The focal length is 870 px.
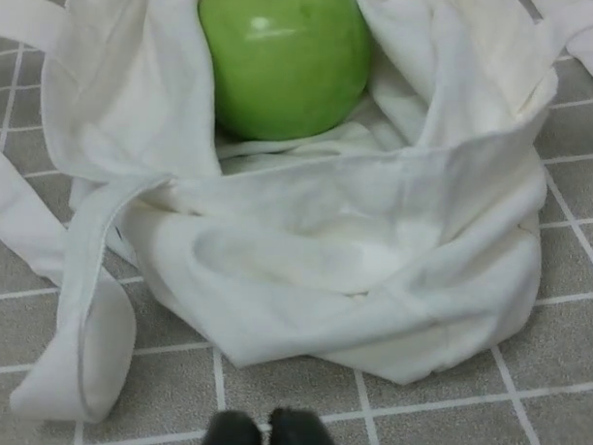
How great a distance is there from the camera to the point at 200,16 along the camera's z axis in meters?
0.369

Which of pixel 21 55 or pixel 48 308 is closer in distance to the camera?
pixel 48 308

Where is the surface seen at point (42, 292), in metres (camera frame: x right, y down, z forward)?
(-0.099, 0.027, 0.335)

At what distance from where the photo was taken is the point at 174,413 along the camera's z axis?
0.942ft

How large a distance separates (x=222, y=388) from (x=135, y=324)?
0.146 feet

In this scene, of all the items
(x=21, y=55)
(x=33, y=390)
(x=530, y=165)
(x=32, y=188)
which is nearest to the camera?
(x=33, y=390)

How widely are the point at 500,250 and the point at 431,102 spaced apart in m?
0.078

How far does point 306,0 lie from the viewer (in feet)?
1.175

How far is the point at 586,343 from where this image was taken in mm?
301

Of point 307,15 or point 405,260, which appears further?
point 307,15

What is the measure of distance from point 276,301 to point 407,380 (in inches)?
2.07

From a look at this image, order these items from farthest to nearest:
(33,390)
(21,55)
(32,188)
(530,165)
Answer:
(21,55) → (32,188) → (530,165) → (33,390)

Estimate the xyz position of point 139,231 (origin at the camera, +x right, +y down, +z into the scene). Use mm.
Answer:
(-52, 3, 286)

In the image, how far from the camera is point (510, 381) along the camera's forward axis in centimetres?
29.0

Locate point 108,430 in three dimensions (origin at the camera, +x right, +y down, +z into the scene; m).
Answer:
(-0.062, 0.069, 0.284)

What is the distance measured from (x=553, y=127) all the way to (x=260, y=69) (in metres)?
0.135

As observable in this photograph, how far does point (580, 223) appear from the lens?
0.346m

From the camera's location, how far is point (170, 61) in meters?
0.360

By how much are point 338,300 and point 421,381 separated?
4.6 centimetres

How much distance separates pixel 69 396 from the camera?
0.265m

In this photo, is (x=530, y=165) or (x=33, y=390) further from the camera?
(x=530, y=165)

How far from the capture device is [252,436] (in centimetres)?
10.5

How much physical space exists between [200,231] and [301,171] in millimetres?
37
